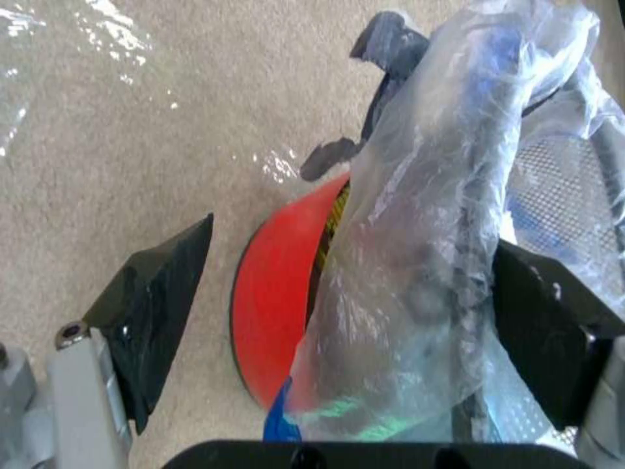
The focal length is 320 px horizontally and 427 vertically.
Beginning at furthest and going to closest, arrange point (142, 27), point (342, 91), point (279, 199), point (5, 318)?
point (342, 91)
point (279, 199)
point (142, 27)
point (5, 318)

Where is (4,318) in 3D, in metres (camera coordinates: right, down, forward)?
(-0.218, 0.045, 0.221)

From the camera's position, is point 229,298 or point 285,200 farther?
point 285,200

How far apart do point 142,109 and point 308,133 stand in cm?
17.7

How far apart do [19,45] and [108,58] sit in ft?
0.18

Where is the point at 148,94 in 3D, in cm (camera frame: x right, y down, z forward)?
(-14.6, -9.2, 27.9)

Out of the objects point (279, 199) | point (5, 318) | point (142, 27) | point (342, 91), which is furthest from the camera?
point (342, 91)

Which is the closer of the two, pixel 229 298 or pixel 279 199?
pixel 229 298

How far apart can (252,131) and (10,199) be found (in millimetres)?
199

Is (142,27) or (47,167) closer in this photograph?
(47,167)

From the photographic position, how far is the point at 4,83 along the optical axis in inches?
8.84

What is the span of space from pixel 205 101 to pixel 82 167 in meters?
0.11

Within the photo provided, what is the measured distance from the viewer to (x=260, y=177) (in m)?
0.34

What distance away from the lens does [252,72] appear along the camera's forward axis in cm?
33.9

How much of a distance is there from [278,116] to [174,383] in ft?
0.75

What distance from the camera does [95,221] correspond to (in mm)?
254

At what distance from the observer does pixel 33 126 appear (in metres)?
0.23

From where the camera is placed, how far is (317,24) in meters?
0.39

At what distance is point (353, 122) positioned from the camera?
0.43 meters

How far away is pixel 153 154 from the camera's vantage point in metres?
0.28

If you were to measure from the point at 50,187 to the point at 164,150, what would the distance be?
0.282ft

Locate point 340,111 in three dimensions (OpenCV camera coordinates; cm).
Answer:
(3.5, -11.8, 41.2)

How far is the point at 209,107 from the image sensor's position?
31.1 cm
